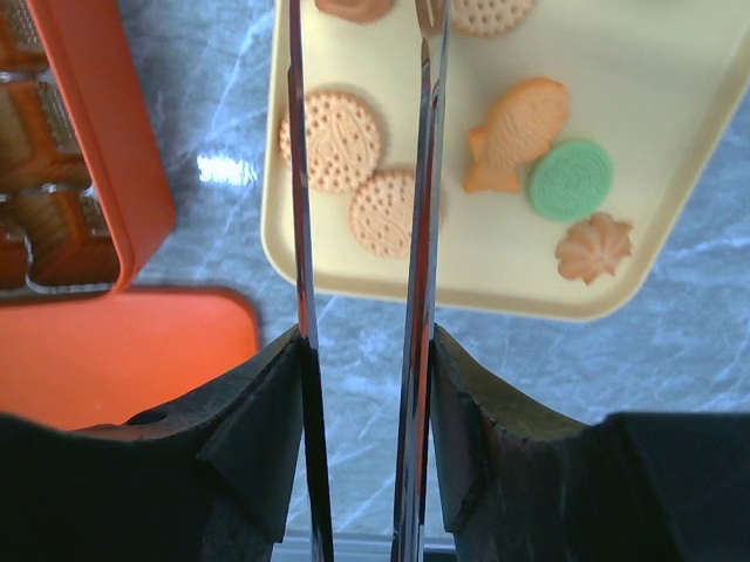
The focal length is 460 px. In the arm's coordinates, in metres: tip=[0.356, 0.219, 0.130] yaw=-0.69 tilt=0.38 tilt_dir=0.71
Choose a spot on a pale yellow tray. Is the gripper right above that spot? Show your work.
Pale yellow tray: pixel (654, 73)
Going straight down, the gripper lands at: (362, 220)
Gap right in the image ~ 0.144 m
Gap up in the image ~ 0.068 m
Image right, in the arm's axes = (cos(yaw), sin(yaw)) = (cos(-0.69), sin(-0.69)) = (0.771, -0.637)
Image up, in the arm's axes = (-sin(yaw), cos(yaw)) = (0.637, 0.771)
Move = gap right * image right + gap up * image up = 0.144 * (0.771, -0.637) + 0.068 * (0.637, 0.771) = (0.154, -0.039) m
New position = tip + move = (0.356, 0.219) + (0.154, -0.039) = (0.510, 0.180) m
Distance to move = sqrt(0.154**2 + (-0.039)**2) = 0.159 m
Lined up (within 0.02 m)? 0.159 >= 0.02, so no
